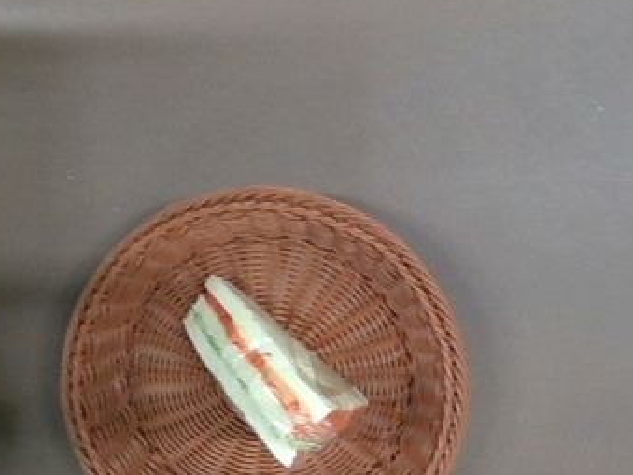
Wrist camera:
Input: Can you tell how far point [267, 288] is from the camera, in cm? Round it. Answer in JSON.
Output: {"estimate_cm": 55}
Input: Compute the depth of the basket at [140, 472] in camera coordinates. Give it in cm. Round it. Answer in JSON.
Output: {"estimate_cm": 55}
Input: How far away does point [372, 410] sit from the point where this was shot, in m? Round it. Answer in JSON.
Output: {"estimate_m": 0.55}
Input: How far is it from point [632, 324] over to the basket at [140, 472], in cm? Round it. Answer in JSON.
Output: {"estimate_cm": 40}
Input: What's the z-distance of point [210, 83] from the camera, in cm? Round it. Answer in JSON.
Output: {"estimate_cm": 56}
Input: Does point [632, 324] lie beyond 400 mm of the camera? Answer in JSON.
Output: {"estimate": true}
